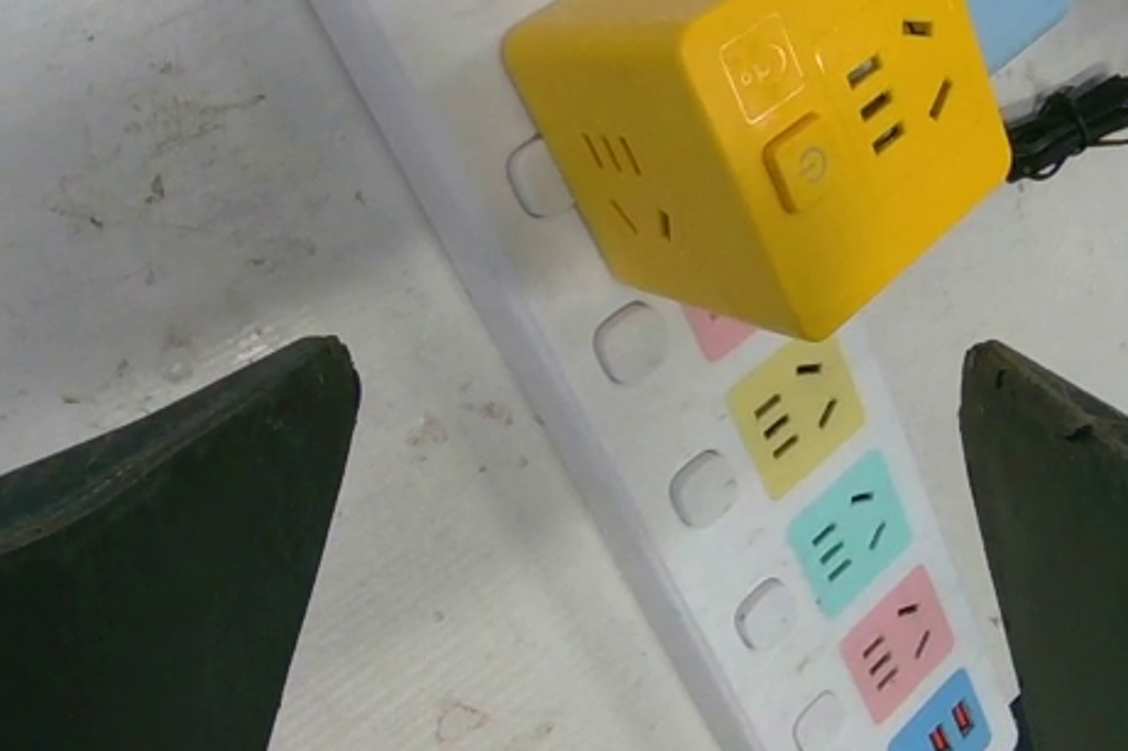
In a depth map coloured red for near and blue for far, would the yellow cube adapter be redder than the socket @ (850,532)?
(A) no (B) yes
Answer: B
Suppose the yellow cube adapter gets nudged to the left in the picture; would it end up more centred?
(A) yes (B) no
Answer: A
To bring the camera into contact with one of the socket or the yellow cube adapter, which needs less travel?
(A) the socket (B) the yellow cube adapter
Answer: B
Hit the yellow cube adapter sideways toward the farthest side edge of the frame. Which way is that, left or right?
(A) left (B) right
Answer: A
